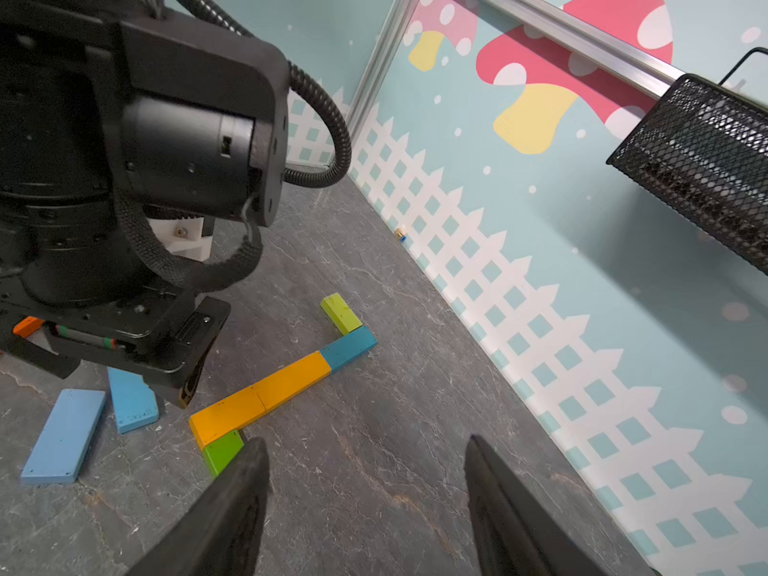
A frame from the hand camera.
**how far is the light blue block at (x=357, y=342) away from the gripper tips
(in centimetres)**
34.4 centimeters

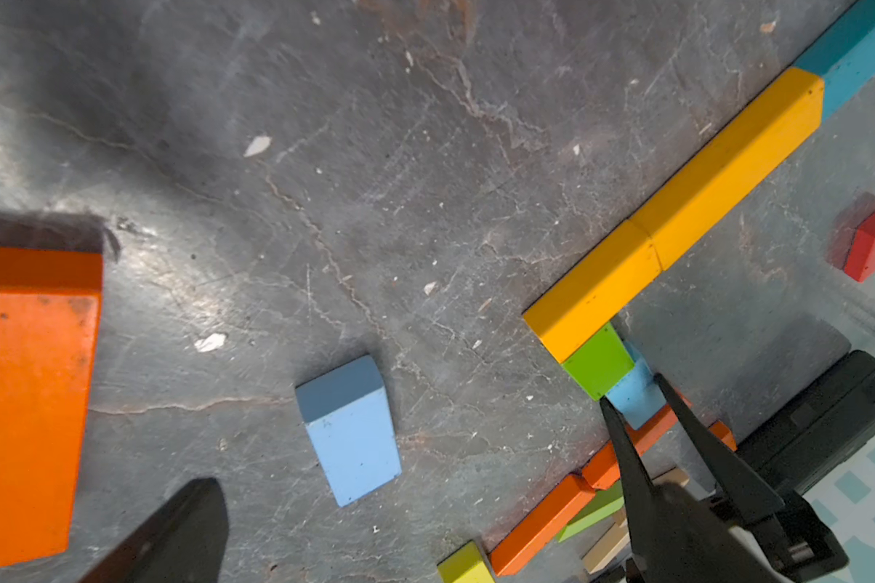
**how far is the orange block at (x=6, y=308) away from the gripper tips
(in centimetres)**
9.1 centimeters

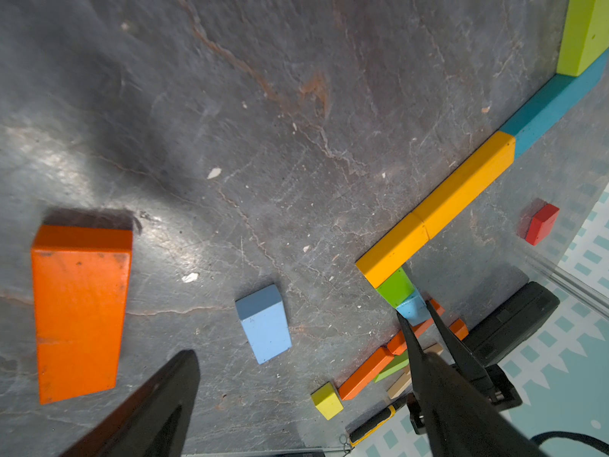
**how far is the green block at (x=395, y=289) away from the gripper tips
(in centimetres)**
16.7 centimeters

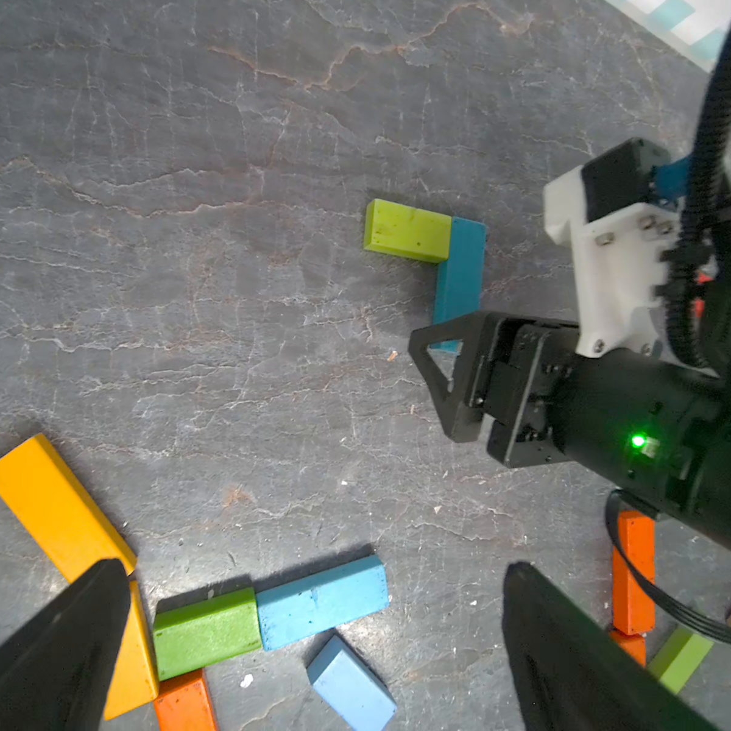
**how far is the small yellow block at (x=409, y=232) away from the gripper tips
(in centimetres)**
23.7 centimeters

